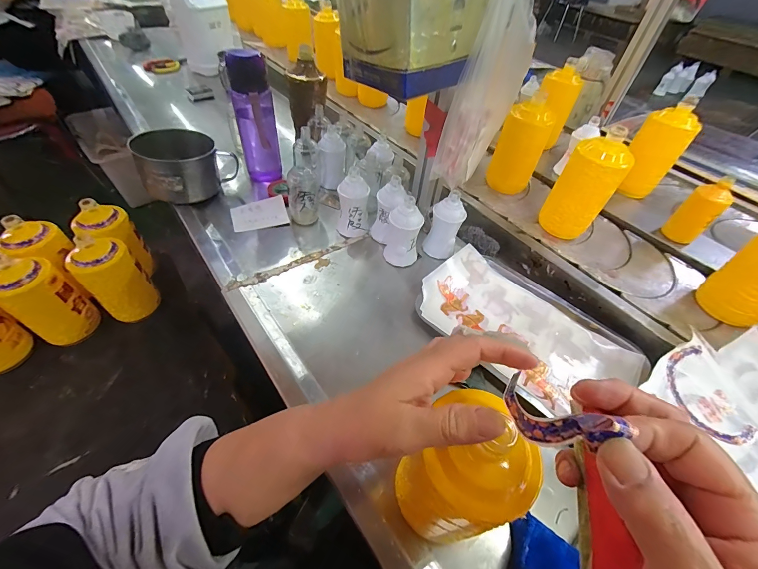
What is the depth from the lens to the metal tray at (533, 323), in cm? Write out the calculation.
Edge pixels: (443, 262), (635, 384)
True size across the line of sight ~ 34.5 cm
Size in the image = sqrt((635 - 443)**2 + (384 - 262)**2) = 227 px
Focal length ~ 330 px
Distance = focal length * true size / size in the image = 330 * 34.5 / 227 = 50.2 cm
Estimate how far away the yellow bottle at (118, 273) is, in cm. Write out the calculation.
Edge pixels: (75, 235), (151, 313)
True size across the line of sight ~ 19.7 cm
Size in the image = sqrt((151 - 75)**2 + (313 - 235)**2) = 109 px
Distance = focal length * true size / size in the image = 330 * 19.7 / 109 = 59.6 cm
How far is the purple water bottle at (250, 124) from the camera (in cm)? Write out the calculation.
Edge pixels: (238, 49), (267, 182)
True size across the line of sight ~ 25.9 cm
Size in the image = sqrt((267 - 238)**2 + (182 - 49)**2) = 136 px
Distance = focal length * true size / size in the image = 330 * 25.9 / 136 = 62.8 cm
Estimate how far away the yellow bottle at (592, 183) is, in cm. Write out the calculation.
Edge pixels: (624, 127), (549, 234)
True size across the line of sight ~ 22.5 cm
Size in the image = sqrt((624 - 549)**2 + (234 - 127)**2) = 131 px
Distance = focal length * true size / size in the image = 330 * 22.5 / 131 = 56.7 cm
